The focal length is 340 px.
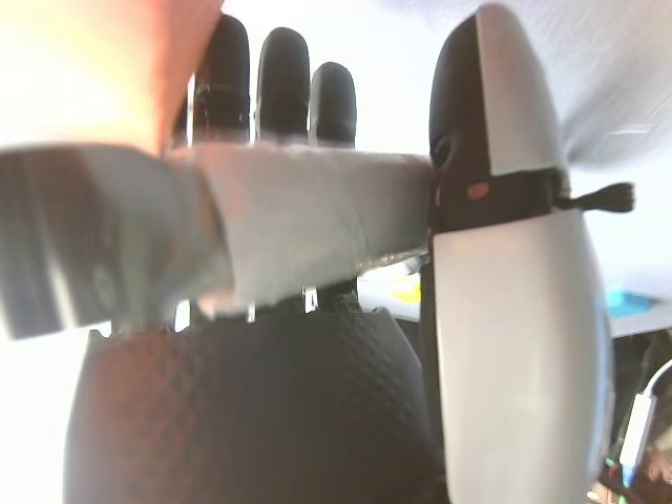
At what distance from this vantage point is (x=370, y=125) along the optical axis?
7.75 inches

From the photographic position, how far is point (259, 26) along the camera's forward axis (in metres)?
0.149
